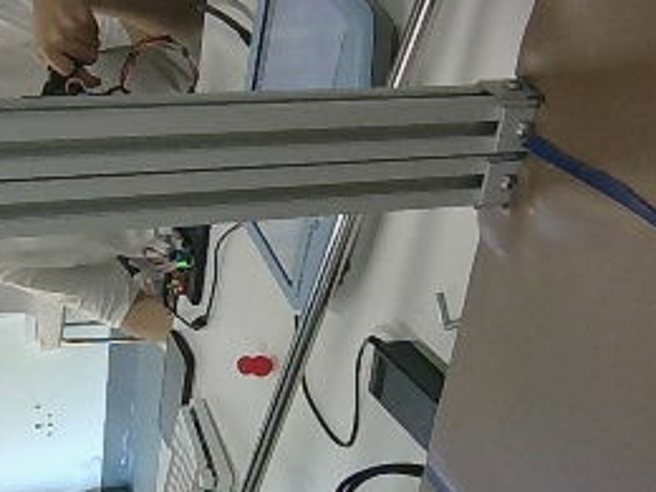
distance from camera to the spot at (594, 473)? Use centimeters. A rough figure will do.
It's 63 cm away.
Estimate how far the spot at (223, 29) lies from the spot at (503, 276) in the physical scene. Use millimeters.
My estimate is 651 mm.
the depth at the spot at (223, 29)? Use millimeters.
About 1259 mm from the camera.
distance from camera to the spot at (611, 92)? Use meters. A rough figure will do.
Roughly 0.60 m from the viewpoint.
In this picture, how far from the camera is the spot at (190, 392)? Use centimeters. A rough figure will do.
Approximately 142 cm.
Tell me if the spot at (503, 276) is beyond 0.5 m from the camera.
yes
